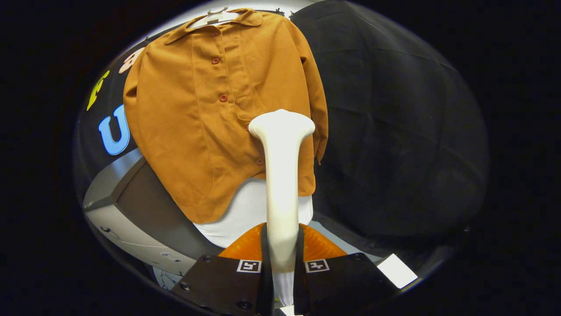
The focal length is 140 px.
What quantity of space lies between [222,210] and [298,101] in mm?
322

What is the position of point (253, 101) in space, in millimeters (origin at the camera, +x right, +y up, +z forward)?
(-58, 138, 249)

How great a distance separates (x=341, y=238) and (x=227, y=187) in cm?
98.4

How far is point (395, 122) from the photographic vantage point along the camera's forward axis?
394 mm

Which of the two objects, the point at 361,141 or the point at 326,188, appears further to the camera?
the point at 326,188

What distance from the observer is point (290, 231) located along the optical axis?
0.111 m

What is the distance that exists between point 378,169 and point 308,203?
0.380 m

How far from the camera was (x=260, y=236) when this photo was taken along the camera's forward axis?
105mm

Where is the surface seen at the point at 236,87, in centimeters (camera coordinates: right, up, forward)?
(-8.9, 16.3, 22.3)

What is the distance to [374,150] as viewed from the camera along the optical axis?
0.528 meters

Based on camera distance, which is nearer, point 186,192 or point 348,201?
point 186,192

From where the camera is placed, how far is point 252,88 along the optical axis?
0.237 metres

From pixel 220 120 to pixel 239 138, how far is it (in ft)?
0.177

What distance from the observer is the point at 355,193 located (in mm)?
696

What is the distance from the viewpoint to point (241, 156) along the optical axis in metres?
0.276

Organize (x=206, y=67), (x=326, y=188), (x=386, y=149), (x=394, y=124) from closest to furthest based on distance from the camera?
(x=206, y=67)
(x=394, y=124)
(x=386, y=149)
(x=326, y=188)

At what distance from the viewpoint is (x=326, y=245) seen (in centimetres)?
8.8

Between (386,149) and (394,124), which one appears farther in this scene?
(386,149)

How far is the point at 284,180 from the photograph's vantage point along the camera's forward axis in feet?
0.431

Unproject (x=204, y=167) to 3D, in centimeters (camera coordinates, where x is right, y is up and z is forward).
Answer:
(-15.6, -0.9, 25.2)

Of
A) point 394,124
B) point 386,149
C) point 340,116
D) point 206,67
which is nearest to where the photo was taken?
point 206,67

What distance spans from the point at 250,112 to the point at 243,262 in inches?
10.50

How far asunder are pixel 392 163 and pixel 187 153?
67.4 cm
